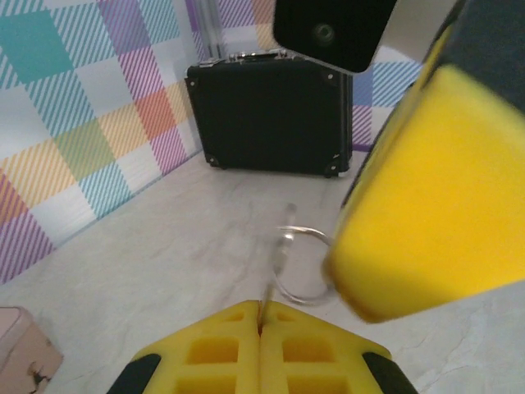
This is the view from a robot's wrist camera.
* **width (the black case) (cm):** 29.7
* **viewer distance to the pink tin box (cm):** 32.7
